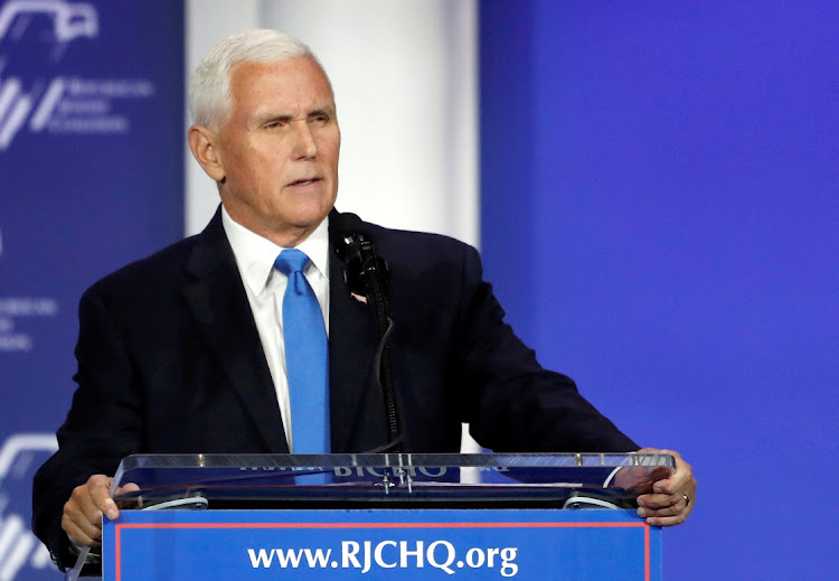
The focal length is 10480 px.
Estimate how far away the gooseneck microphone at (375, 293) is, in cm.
1251.0
